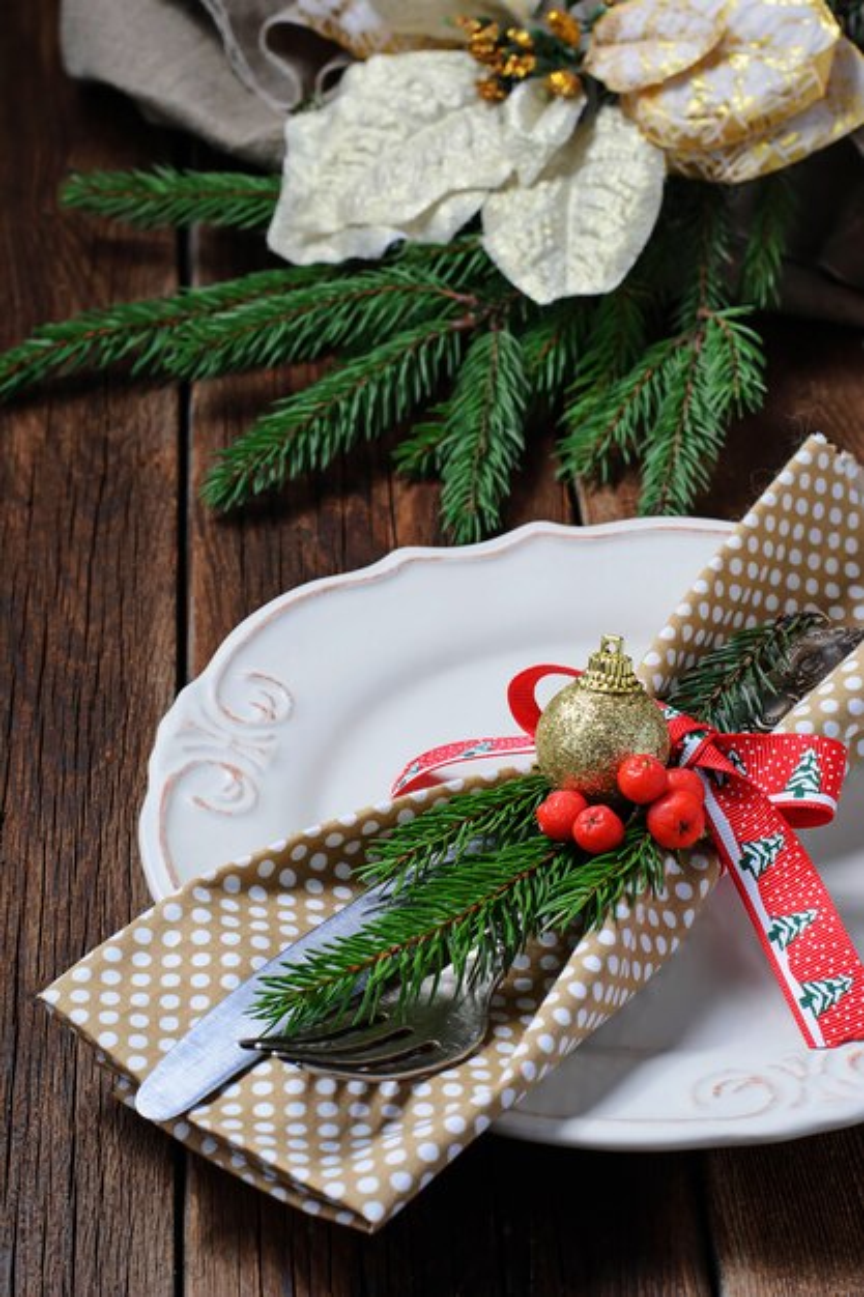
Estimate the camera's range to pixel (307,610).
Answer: The camera is 93.1 centimeters from pixel (307,610).
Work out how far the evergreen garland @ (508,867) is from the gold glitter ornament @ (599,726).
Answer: Around 4.9 centimeters.
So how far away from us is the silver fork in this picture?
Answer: Its depth is about 75.3 centimeters.
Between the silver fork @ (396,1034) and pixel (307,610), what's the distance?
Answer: About 21.8 centimeters, straight-line.
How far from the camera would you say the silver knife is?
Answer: Maybe 75.2 centimeters.
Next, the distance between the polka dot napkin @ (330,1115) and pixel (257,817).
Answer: Looks like 13.8 centimeters.
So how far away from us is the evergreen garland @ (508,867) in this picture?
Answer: I'd say 78.4 centimeters.
